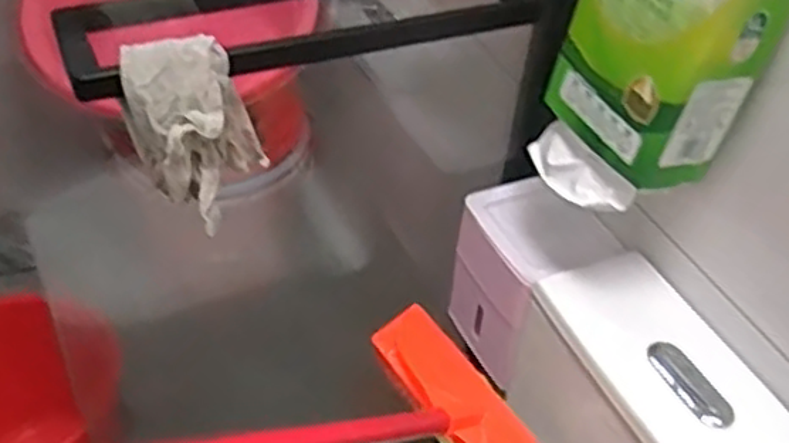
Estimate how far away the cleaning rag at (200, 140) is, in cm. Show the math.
Edges: (136, 44), (214, 235)
Physical size ≈ 18.5 cm
Size in the image = √((214 − 136)² + (235 − 44)²) = 206 px
Focal length ≈ 840 px
Distance from the camera = focal length × physical size / size in the image = 840 × 18.5 / 206 = 75.4 cm
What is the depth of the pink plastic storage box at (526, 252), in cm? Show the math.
Edges: (594, 213), (472, 353)
Physical size ≈ 23.9 cm
Size in the image = √((594 − 472)² + (353 − 213)²) = 186 px
Distance from the camera = focal length × physical size / size in the image = 840 × 23.9 / 186 = 107.9 cm
